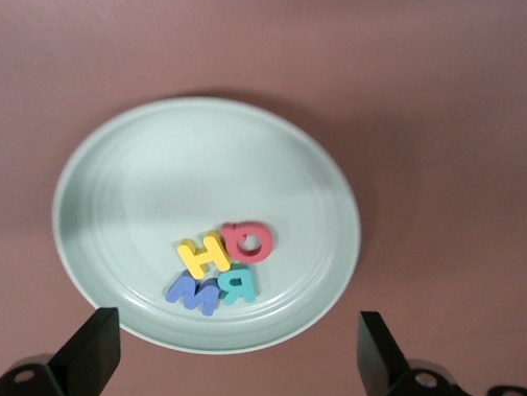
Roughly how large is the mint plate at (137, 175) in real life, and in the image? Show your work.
Physical size ≈ 19.8 cm
Opposite edges: (59, 180), (353, 271)
Size in the image = √((353 − 59)² + (271 − 180)²) = 308 px
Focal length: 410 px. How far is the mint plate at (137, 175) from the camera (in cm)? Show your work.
Depth = focal length × physical size ÷ size in the image = 410 × 19.8 ÷ 308 = 26.4 cm
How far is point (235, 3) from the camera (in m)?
0.231
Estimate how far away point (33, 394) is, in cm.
9.6
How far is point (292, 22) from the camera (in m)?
0.235
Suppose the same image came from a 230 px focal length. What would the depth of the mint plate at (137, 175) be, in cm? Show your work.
Depth = focal length × physical size ÷ size in the image = 230 × 19.8 ÷ 308 = 14.8 cm
